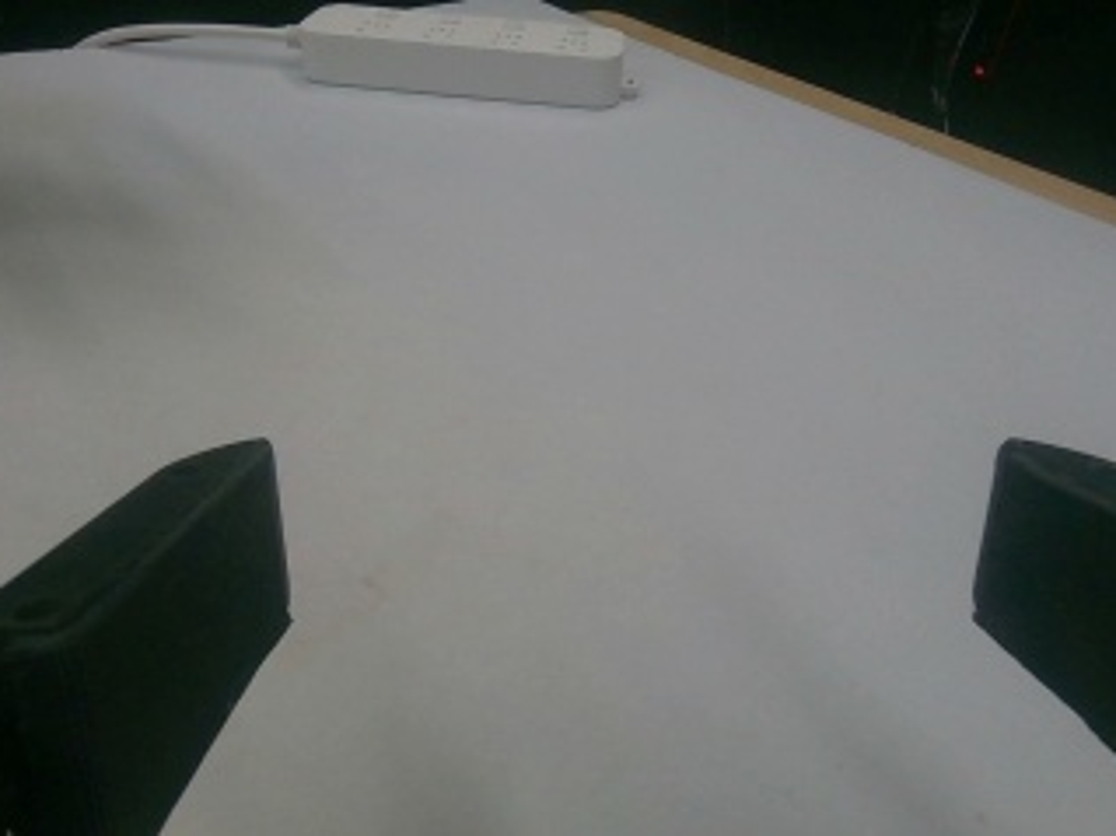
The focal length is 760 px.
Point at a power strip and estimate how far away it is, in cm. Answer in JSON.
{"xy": [418, 50], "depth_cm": 46.1}
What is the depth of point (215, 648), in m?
0.075
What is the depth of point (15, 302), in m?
0.283
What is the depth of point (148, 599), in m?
0.065
